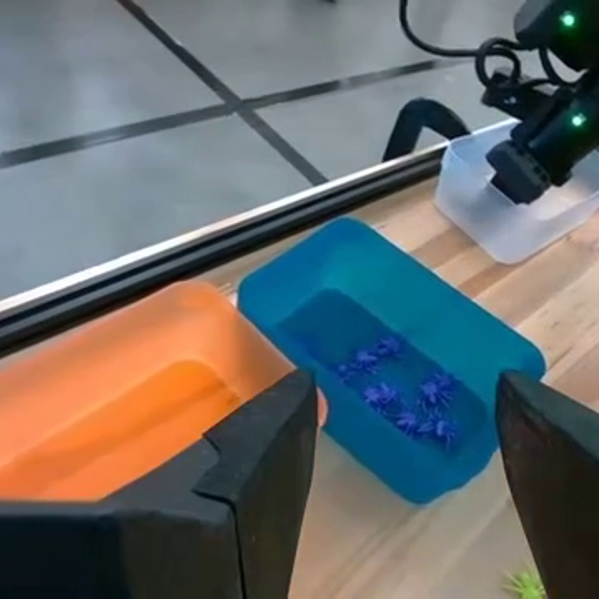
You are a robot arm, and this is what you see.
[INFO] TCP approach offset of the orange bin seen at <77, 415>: 18 cm
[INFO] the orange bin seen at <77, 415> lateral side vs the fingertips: Left
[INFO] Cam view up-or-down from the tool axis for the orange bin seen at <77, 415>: Down
